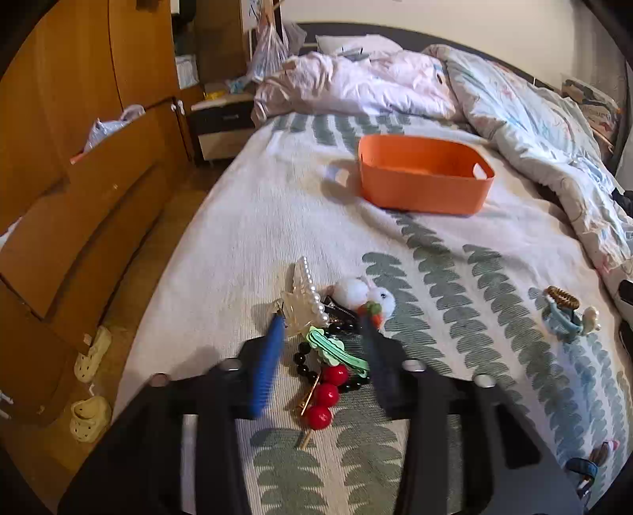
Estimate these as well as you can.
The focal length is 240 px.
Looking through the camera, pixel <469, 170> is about 34 cm away.
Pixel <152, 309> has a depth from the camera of 23 cm.
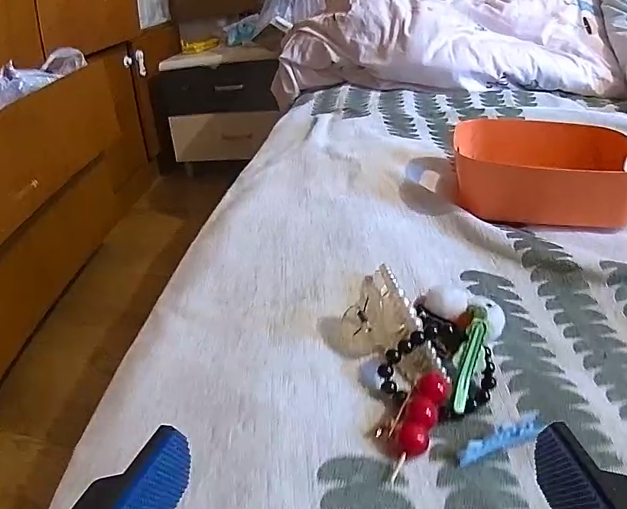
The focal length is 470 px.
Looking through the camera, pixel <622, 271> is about 33 cm away.
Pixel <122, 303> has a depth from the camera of 107 cm.
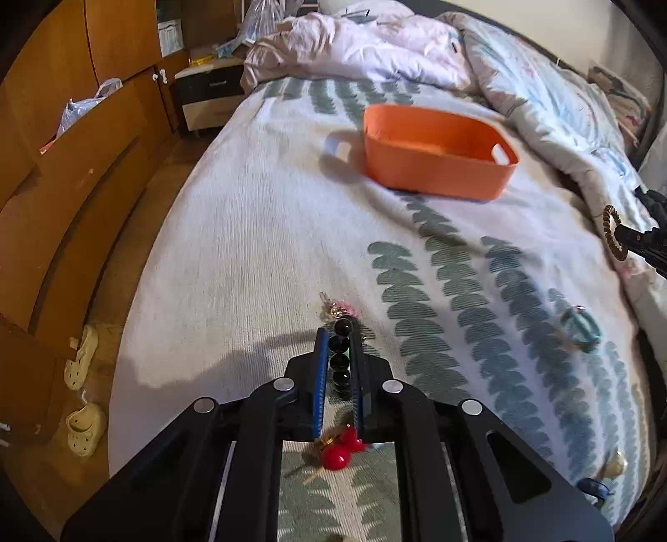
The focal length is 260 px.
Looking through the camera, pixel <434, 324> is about 21 cm away.
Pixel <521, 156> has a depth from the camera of 40 cm.
